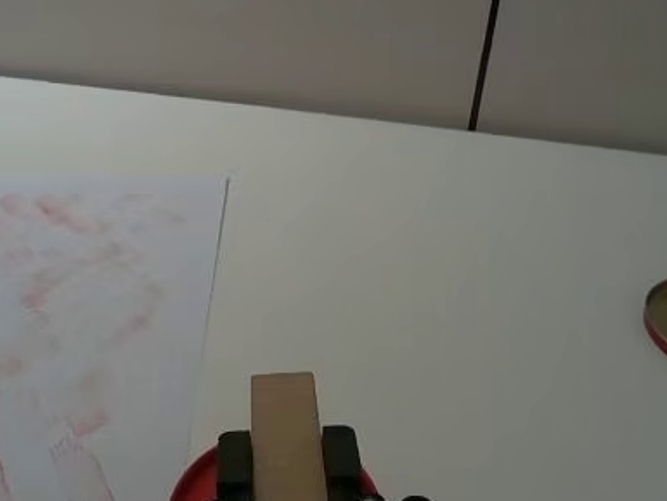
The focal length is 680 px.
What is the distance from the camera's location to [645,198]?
36.8 cm

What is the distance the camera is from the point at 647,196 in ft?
1.21

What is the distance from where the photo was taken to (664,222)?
13.78 inches

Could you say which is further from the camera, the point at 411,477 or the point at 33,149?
the point at 33,149

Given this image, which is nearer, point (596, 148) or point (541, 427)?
point (541, 427)

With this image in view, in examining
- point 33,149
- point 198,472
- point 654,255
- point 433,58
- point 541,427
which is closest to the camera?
point 198,472

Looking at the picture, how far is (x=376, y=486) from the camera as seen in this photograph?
0.721 feet

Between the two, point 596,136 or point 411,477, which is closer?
point 411,477

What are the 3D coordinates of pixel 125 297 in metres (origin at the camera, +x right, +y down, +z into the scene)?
(-0.089, 0.020, 0.283)

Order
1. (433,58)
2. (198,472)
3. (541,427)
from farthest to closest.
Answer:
(433,58), (541,427), (198,472)

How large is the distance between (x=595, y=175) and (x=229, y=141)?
0.663 ft

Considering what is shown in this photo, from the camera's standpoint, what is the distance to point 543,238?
13.22 inches

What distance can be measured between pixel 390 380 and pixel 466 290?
66 millimetres

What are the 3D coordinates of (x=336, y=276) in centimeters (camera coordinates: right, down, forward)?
(0.1, 1.2, 30.3)

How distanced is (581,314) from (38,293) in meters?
0.23

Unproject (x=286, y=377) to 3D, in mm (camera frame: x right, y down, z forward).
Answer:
(-13, 34, 183)

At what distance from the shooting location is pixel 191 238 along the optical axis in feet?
1.04

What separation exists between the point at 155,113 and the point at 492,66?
0.20 m

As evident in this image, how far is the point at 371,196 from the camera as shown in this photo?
0.36 metres

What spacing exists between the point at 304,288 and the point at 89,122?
19.6cm

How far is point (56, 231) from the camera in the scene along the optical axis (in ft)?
1.04

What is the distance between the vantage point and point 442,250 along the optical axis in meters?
0.32

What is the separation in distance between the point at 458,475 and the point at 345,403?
0.05 m
